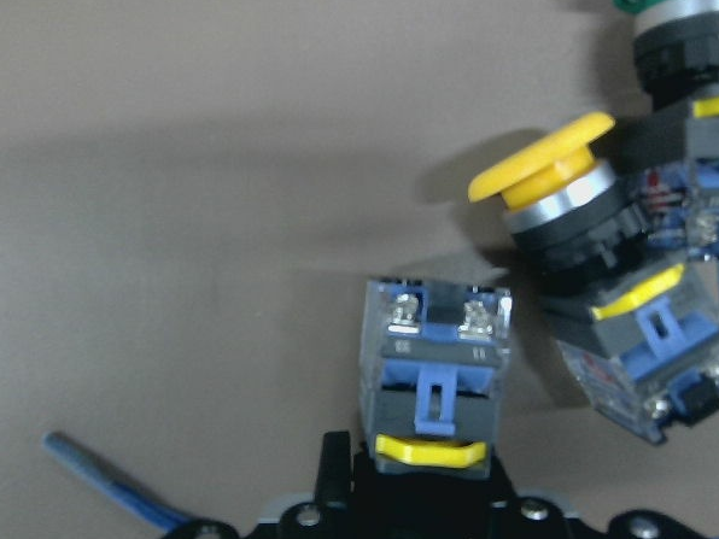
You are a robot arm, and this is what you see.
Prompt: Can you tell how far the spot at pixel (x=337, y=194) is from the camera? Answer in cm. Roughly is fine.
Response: 16 cm

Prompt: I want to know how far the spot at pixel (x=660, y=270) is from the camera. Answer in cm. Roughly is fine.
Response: 13 cm

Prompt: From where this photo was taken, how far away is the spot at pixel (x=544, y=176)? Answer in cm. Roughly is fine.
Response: 13 cm

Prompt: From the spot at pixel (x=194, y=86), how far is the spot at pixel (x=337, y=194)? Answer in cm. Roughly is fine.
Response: 5 cm

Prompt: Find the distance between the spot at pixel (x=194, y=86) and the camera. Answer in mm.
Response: 158 mm

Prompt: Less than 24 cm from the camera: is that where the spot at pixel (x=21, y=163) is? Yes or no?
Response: Yes

